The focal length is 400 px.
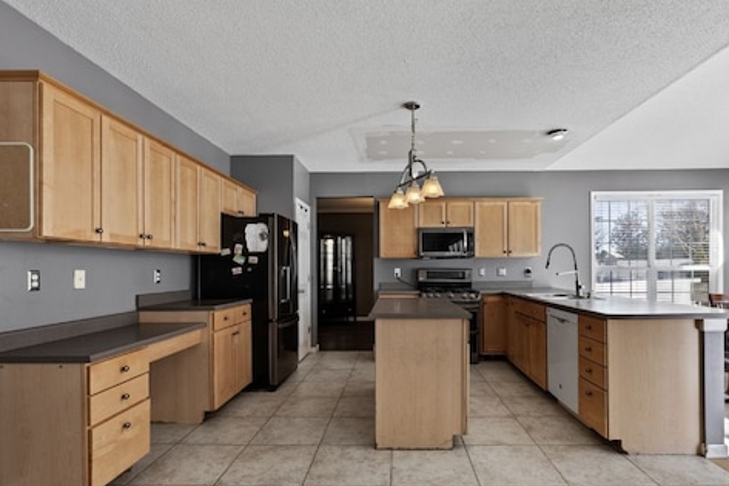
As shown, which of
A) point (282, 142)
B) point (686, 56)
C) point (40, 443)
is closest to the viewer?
point (40, 443)

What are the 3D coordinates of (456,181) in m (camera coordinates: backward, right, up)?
(-5.81, 1.38, 0.89)

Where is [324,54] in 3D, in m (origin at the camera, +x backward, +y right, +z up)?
(-2.66, -0.24, 1.20)

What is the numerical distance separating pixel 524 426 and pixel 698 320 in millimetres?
1387

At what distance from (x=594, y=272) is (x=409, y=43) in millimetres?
4644

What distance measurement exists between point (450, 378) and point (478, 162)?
3.65 m

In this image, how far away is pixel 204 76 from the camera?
9.93 ft

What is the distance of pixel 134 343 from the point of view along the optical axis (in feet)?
7.57

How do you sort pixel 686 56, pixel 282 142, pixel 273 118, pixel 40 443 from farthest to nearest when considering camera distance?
pixel 282 142 > pixel 273 118 > pixel 686 56 > pixel 40 443

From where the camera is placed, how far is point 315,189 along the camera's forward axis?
19.7 feet

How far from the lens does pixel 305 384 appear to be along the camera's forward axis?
410 cm

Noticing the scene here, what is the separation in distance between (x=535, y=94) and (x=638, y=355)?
2116 millimetres

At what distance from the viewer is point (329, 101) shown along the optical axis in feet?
11.1

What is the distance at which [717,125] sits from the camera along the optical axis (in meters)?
4.56

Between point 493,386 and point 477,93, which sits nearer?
point 477,93

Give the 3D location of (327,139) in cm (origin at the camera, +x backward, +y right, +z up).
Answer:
(-444, -38, 111)

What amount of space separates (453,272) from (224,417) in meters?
3.46

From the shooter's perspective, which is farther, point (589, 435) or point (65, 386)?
point (589, 435)

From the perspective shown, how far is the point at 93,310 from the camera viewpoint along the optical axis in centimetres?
276

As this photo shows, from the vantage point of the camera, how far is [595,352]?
261cm

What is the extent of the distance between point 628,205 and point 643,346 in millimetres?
3979

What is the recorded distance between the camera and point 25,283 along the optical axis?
227cm
